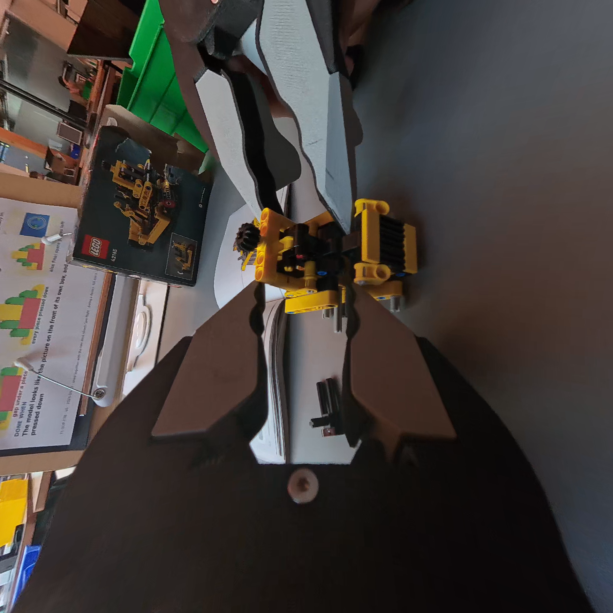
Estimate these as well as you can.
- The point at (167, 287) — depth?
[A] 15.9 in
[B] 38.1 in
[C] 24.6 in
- [A]
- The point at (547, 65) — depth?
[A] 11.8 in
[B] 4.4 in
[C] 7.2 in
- [B]
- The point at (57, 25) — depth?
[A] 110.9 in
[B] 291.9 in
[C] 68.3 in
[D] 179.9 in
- [D]
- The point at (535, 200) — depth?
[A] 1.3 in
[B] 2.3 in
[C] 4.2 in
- [C]
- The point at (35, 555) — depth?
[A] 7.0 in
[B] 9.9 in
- [B]
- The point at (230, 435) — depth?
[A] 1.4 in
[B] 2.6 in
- [B]
